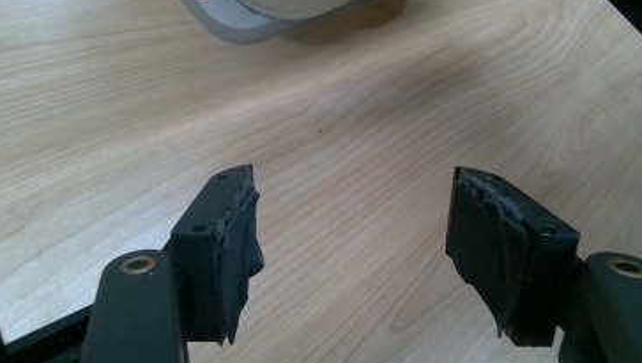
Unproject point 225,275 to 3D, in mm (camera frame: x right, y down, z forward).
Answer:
(-19, 19, 76)

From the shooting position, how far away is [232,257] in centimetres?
8.1

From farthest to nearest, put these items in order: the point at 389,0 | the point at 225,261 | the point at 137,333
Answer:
the point at 389,0 > the point at 225,261 > the point at 137,333

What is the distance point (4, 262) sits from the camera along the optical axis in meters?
0.146

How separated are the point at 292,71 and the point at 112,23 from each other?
0.346ft

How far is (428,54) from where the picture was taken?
0.309 m

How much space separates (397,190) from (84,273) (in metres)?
0.168

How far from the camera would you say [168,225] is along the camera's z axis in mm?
176

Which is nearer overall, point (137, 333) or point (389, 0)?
point (137, 333)

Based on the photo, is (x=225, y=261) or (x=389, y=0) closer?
(x=225, y=261)

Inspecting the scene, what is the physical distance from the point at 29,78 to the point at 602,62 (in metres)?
0.510

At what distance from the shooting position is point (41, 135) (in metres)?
0.173

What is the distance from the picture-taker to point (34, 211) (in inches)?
6.21

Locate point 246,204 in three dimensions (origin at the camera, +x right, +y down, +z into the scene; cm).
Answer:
(-1.8, 0.6, 9.2)

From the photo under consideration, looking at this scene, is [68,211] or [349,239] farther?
[349,239]

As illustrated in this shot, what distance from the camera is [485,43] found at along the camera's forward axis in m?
0.348

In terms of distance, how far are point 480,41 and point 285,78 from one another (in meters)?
0.203

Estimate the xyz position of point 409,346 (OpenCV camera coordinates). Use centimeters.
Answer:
(4.5, 8.4, 19.3)

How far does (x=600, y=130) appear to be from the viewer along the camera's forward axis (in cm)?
35.5

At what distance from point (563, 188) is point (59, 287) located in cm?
32.8

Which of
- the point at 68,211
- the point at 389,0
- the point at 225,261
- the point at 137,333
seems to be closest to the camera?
the point at 137,333

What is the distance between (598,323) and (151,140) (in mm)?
188

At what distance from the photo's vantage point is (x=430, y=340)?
19.9 cm
